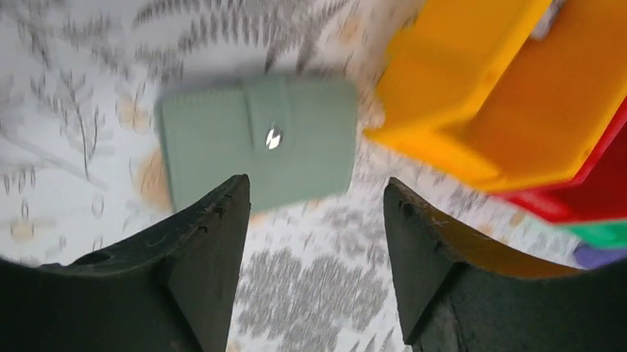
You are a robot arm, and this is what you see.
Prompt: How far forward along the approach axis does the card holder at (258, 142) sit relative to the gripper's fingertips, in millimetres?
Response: 52

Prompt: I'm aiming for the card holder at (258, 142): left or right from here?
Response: left

